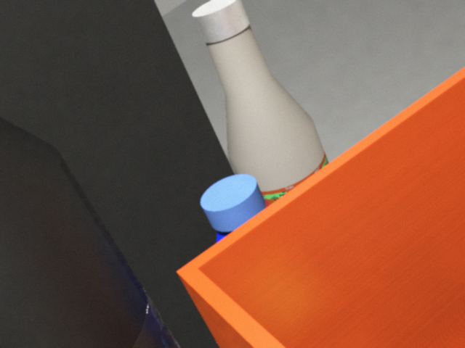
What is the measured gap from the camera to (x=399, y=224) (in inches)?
11.89

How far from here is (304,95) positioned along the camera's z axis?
2813mm

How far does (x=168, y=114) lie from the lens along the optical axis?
2.095 ft

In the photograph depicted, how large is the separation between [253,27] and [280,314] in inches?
152.50

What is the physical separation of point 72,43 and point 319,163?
0.940 feet

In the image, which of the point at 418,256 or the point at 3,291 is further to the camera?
the point at 418,256

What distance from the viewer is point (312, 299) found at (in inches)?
11.28

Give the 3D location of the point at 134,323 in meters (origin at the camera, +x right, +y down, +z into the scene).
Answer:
(-0.041, 0.062, 0.251)

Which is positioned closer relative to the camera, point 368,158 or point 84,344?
point 84,344

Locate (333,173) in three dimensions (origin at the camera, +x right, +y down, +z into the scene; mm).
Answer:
(45, 0, 272)

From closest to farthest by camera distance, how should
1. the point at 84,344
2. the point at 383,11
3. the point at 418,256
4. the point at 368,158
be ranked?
1. the point at 84,344
2. the point at 368,158
3. the point at 418,256
4. the point at 383,11

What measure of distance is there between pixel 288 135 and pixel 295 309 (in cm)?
12.5

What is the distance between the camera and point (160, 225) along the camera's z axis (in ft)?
2.128

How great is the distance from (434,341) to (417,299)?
0.036 metres

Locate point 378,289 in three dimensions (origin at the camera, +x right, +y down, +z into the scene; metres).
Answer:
(0.075, 0.059, 0.308)

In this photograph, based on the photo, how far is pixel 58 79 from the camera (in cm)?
55.1

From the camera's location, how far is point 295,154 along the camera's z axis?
14.76 inches

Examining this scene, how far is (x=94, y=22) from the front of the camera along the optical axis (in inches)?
22.36

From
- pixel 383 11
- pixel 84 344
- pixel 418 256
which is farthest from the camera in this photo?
pixel 383 11

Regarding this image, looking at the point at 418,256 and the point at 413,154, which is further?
the point at 418,256

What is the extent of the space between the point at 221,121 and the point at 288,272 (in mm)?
2674

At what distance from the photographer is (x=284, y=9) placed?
160.62 inches

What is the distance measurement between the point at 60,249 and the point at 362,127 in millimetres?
2224
